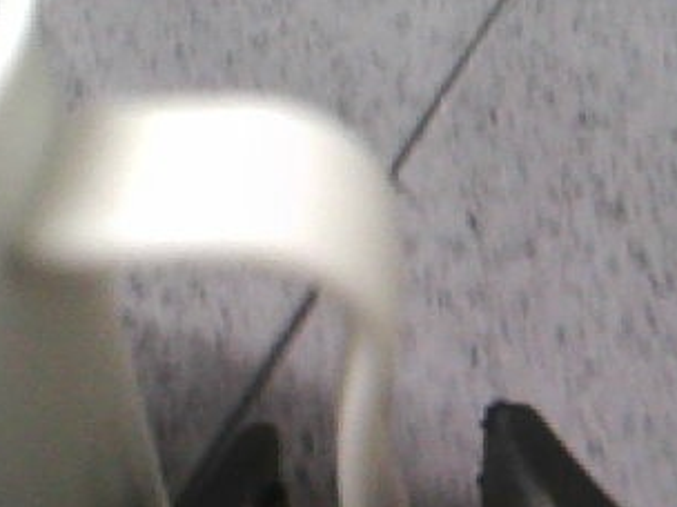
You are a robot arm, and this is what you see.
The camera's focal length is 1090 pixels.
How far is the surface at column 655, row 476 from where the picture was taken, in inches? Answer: That's 5.7 in.
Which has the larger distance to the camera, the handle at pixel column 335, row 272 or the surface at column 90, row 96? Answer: The surface at column 90, row 96 sits farther back.
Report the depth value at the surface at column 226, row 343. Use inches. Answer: It's roughly 6.6 in from the lens.
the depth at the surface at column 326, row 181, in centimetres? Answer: That's 6.8 cm.
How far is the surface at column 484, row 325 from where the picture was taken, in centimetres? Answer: The surface at column 484, row 325 sits about 17.0 cm away.
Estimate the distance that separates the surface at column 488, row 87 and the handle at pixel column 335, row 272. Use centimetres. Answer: It's about 15.9 cm.
